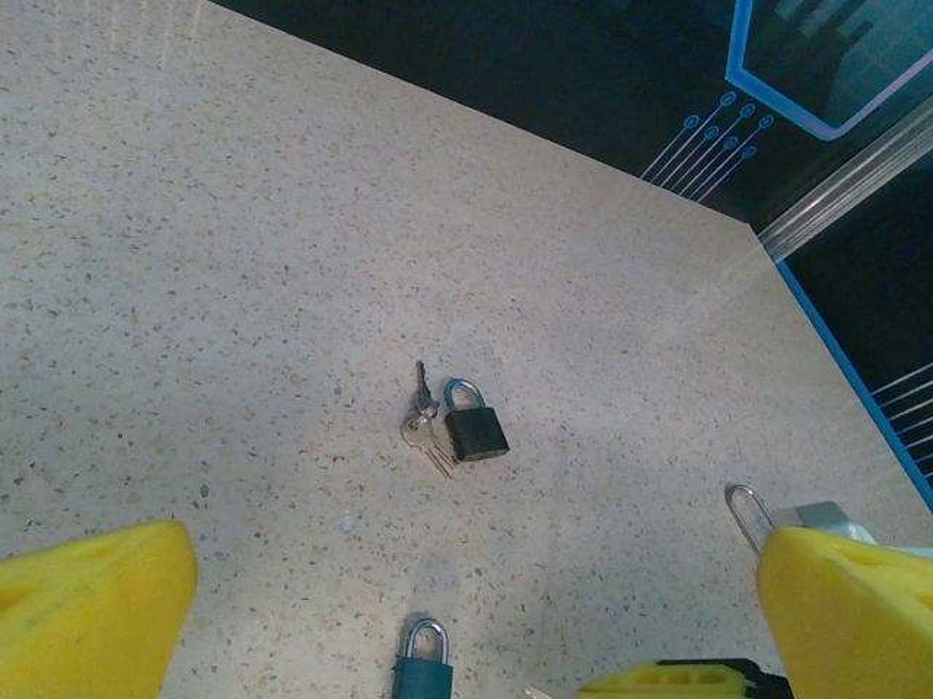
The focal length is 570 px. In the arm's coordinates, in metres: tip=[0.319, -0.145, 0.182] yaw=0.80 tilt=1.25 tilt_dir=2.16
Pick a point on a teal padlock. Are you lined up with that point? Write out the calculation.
Teal padlock: pixel (420, 674)
Where the gripper would land if lowered vertically: below the image
Offset right in the image ≈ 0.069 m
Offset up in the image ≈ 0.017 m
Image right, in the arm's axes = (cos(yaw), sin(yaw)) = (cos(0.80), sin(0.80)) = (0.697, 0.717)
Image up, in the arm's axes = (-sin(yaw), cos(yaw)) = (-0.717, 0.697)
Move = offset right × image right + offset up × image up = 0.069 × (0.697, 0.717) + 0.017 × (-0.717, 0.697) = (0.036, 0.061) m
Target = tip + move = (0.319, -0.145) + (0.036, 0.061) = (0.355, -0.084) m
Distance to move = √(0.036² + 0.061²) = 0.071 m
Lined up (within 0.02 m)? 0.071 ≥ 0.02, so no
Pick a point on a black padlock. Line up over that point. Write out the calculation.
Black padlock: pixel (477, 431)
Where the gripper would land if lowered vertically: below the image
Offset right in the image ≈ 0.094 m
Offset up in the image ≈ 0.141 m
Image right, in the arm's axes = (cos(yaw), sin(yaw)) = (cos(0.80), sin(0.80)) = (0.697, 0.717)
Image up, in the arm's axes = (-sin(yaw), cos(yaw)) = (-0.717, 0.697)
Move = offset right × image right + offset up × image up = 0.094 × (0.697, 0.717) + 0.141 × (-0.717, 0.697) = (-0.036, 0.166) m
Target = tip + move = (0.319, -0.145) + (-0.036, 0.166) = (0.283, 0.021) m
Distance to move = √((-0.036)² + 0.166²) = 0.170 m
Lined up already (within 0.02 m)? 0.170 ≥ 0.02, so no
